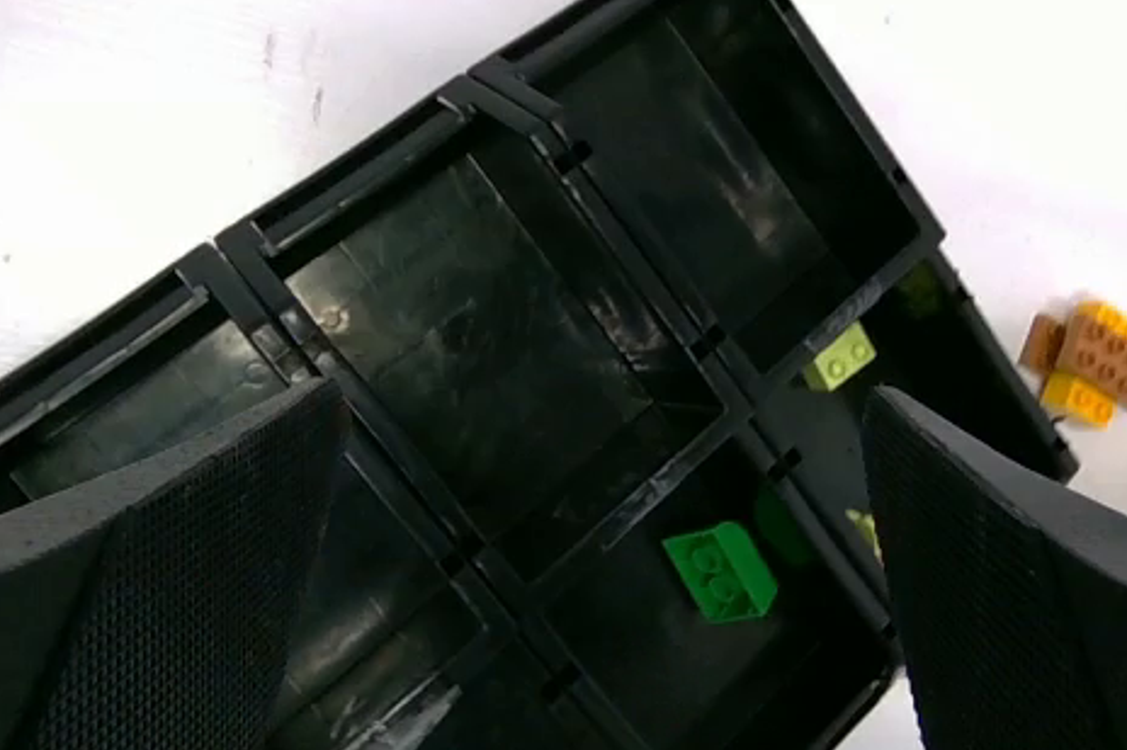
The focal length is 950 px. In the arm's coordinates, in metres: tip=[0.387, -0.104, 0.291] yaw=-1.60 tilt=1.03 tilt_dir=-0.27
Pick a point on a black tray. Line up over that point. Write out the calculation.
Black tray: pixel (469, 268)
Where the gripper would land: (389, 384)
Gap right in the picture: about 0.032 m
Gap up in the picture: about 0.052 m
Picture right, in the arm's axes = (cos(yaw), sin(yaw)) = (cos(-1.60), sin(-1.60)) = (-0.029, -1.000)
Picture up, in the arm's axes = (-sin(yaw), cos(yaw)) = (1.000, -0.029)
Move = gap right * picture right + gap up * picture up = 0.032 * (-0.029, -1.000) + 0.052 * (1.000, -0.029) = (0.051, -0.034) m
Target = tip + move = (0.387, -0.104) + (0.051, -0.034) = (0.438, -0.138) m
Length of the move = sqrt(0.051^2 + (-0.034)^2) = 0.061 m
Lined up already (within 0.02 m)? 0.061 >= 0.02, so no
